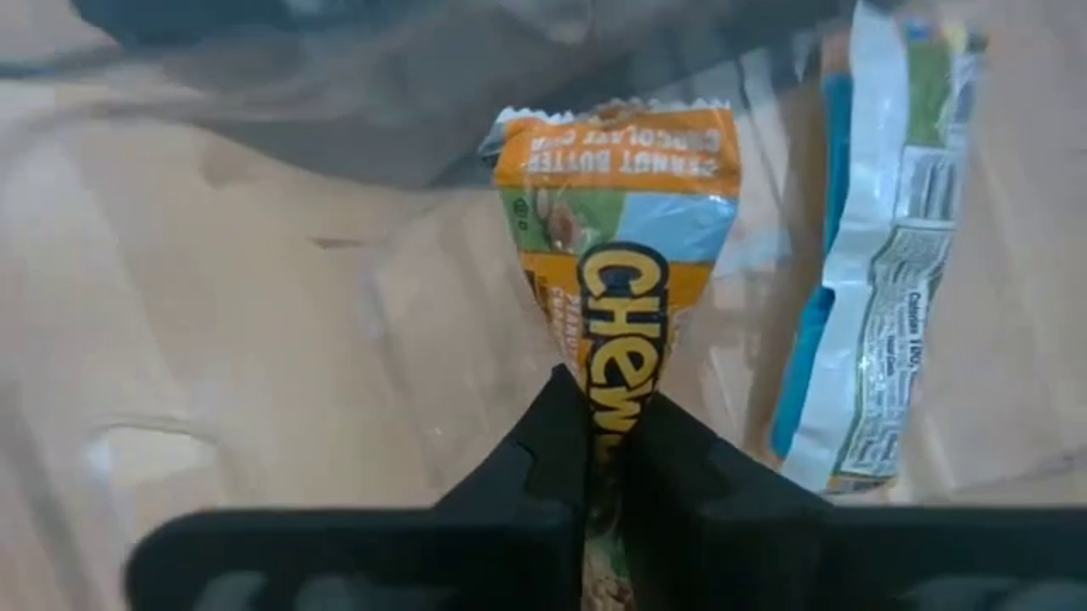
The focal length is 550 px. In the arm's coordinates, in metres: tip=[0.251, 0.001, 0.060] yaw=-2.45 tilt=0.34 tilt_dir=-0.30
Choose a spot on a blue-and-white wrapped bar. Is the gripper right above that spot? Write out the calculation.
Blue-and-white wrapped bar: pixel (867, 255)
Going straight down, the gripper lands at: (616, 344)
Gap right in the image ~ 0.065 m
Gap up in the image ~ 0.028 m
Image right, in the arm's axes = (cos(yaw), sin(yaw)) = (cos(-2.45), sin(-2.45)) = (-0.770, -0.638)
Image up, in the arm's axes = (-sin(yaw), cos(yaw)) = (0.638, -0.770)
Move = gap right * image right + gap up * image up = 0.065 * (-0.770, -0.638) + 0.028 * (0.638, -0.770) = (-0.032, -0.063) m
Target = tip + move = (0.251, 0.001) + (-0.032, -0.063) = (0.219, -0.062) m
Distance to move = sqrt((-0.032)**2 + (-0.063)**2) = 0.071 m
Lined up (within 0.02 m)? 0.071 >= 0.02, so no
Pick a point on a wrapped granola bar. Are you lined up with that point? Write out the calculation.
Wrapped granola bar: pixel (615, 221)
Going straight down, the gripper lands at: (616, 344)
Gap right in the image ~ 0.006 m
Gap up in the image ~ 0.031 m
Image right, in the arm's axes = (cos(yaw), sin(yaw)) = (cos(-2.45), sin(-2.45)) = (-0.770, -0.638)
Image up, in the arm's axes = (-sin(yaw), cos(yaw)) = (0.638, -0.770)
Move = gap right * image right + gap up * image up = 0.006 * (-0.770, -0.638) + 0.031 * (0.638, -0.770) = (0.015, -0.028) m
Target = tip + move = (0.251, 0.001) + (0.015, -0.028) = (0.266, -0.027) m
Distance to move = sqrt(0.015**2 + (-0.028)**2) = 0.032 m
Lined up (within 0.02 m)? 0.032 >= 0.02, so no
